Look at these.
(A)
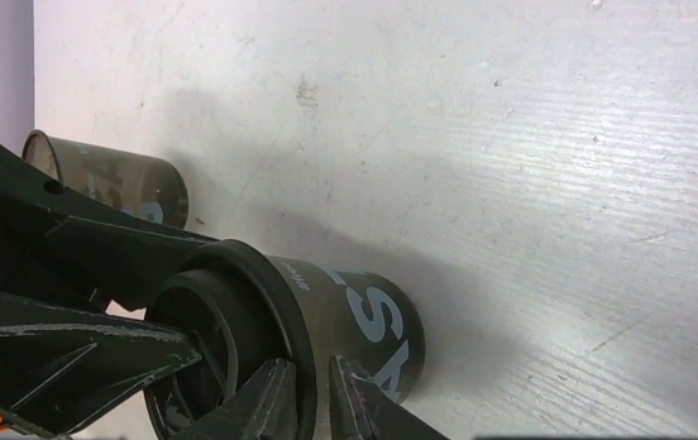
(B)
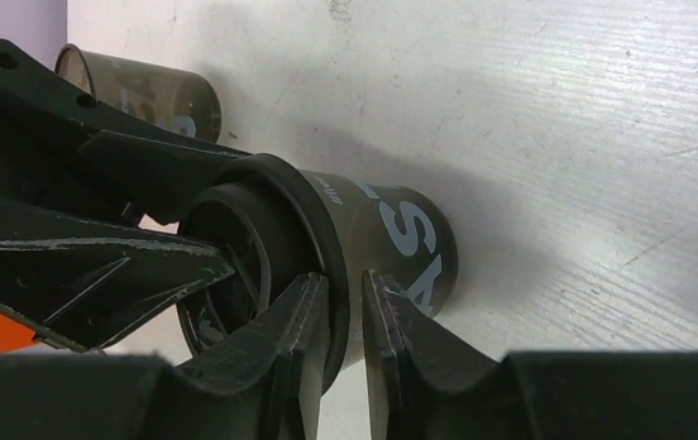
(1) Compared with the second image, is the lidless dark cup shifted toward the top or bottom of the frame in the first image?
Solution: Bottom.
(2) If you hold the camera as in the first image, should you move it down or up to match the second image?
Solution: Down.
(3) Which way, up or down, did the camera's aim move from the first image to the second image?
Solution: Down.
